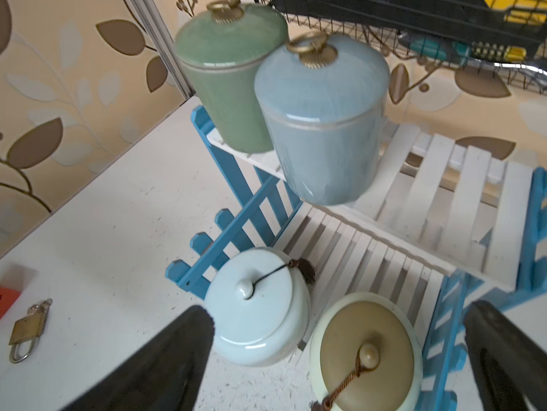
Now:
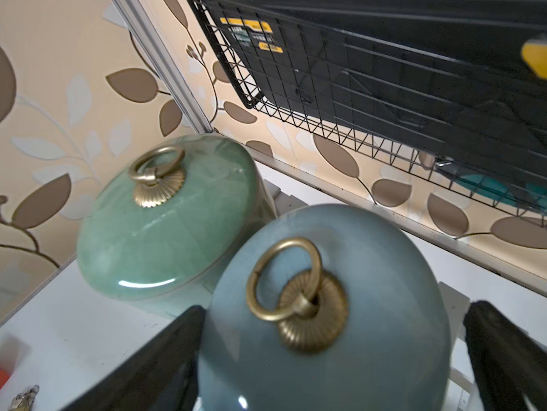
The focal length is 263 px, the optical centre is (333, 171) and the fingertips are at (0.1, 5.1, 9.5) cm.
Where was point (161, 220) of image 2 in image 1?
[233, 29]
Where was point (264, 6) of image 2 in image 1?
out of view
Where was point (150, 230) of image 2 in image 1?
[228, 33]
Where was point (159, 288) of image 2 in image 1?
[227, 66]
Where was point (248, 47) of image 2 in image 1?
out of view
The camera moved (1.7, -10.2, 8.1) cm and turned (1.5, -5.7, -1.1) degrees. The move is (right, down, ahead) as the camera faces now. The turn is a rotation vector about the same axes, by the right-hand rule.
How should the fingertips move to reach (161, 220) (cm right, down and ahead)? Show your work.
Match in image 1: (233, 29)
Lens distortion: small, but non-square pixels can throw off triangulation
Estimated depth: about 10.5 cm
Right of the camera = (x - centre x) * depth / focal length = (161 - 333) * 10.5 / 263 = -6.9 cm
Down from the camera = (y - centre y) * depth / focal length = (220 - 171) * 10.5 / 263 = 2.0 cm
Offset = (right, down, depth) - fingertips = (-6.9, 2.0, 10.5) - (0.1, 5.1, 9.5) = (-7.0, -3.1, 1.0) cm
Between the fingers? no
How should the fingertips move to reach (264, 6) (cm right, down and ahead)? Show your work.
Match in image 1: out of view, so can't triangulate
Estimated depth: about 12.5 cm
Right of the camera: about -3.3 cm
Down from the camera: about -7.3 cm
Offset = (right, down, depth) - fingertips = (-3.3, -7.3, 12.5) - (0.1, 5.1, 9.5) = (-3.4, -12.4, 3.0) cm
Between the fingers? no
